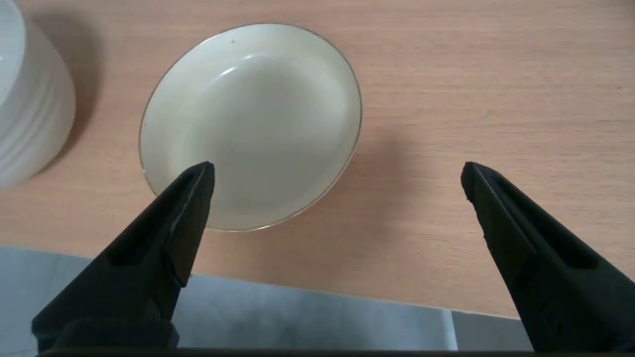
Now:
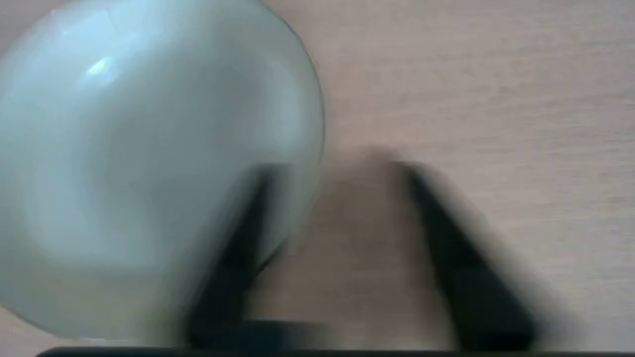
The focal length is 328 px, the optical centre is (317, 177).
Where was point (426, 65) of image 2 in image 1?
[437, 91]
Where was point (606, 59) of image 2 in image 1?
[569, 97]
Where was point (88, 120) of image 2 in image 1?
[207, 108]
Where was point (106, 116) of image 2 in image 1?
[218, 106]
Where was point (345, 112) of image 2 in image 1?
[377, 118]
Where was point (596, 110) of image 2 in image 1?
[555, 132]
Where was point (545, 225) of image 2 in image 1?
hidden
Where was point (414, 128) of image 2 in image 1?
[423, 132]
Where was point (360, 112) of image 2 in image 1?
[387, 118]
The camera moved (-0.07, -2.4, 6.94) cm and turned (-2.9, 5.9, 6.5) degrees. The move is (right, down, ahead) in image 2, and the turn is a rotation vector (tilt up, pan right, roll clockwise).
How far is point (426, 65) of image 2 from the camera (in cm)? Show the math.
Same point in image 1: (437, 91)
Lens distortion: small
With the camera's turn undone = (437, 91) rotated by (2.9, -5.9, -6.5) degrees = (390, 65)
Parallax in x = 390 − 426 = -36 px
Pixels from centre = 390 − 317 = 73 px
Depth = (focal length × move right − pixels from centre × move ahead) / parallax = (328 × (-0.07) − 73 × 6.94) / (-36) = (-22.96 − 506.62) / (-36) = -529.58 / (-36) = 14.7 cm
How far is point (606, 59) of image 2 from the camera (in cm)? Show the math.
Same point in image 1: (569, 97)
Lens distortion: small
With the camera's turn undone = (569, 97) rotated by (2.9, -5.9, -6.5) degrees = (512, 60)
Parallax in x = 512 − 606 = -94 px
Pixels from centre = 512 − 317 = 195 px
Depth = (focal length × move right − pixels from centre × move ahead) / parallax = (328 × (-0.07) − 195 × 6.94) / (-94) = (-22.96 − 1353.3) / (-94) = -1376.26 / (-94) = 14.6 cm
